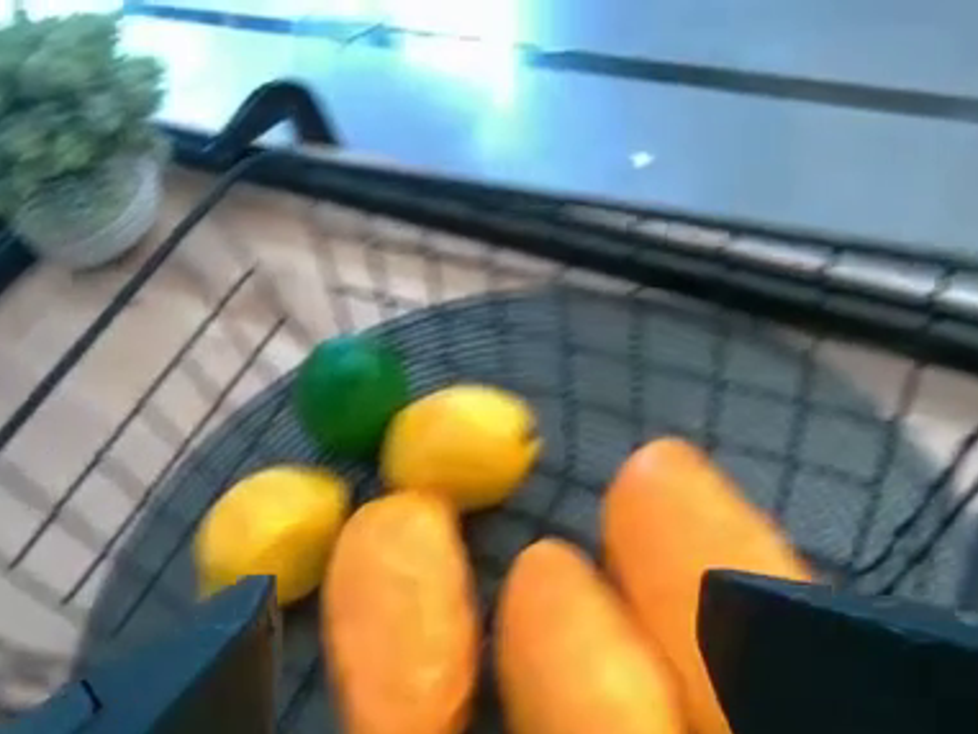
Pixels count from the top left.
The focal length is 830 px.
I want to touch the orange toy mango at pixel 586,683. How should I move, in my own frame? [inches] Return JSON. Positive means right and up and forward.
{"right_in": 1.6, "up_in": -3.7, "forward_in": 4.6}

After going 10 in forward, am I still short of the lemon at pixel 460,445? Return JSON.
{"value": false}

